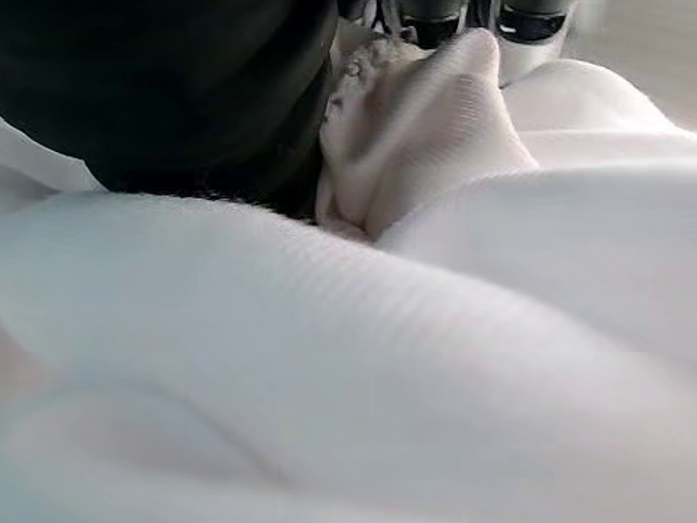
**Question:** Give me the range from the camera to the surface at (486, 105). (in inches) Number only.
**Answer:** 3.7

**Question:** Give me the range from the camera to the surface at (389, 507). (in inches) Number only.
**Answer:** 2.7

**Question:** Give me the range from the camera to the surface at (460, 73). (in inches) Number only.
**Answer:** 3.6

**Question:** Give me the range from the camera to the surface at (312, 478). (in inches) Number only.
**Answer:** 2.8

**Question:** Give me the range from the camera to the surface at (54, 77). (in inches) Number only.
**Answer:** 2.5

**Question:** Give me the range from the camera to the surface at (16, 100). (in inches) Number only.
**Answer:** 2.7

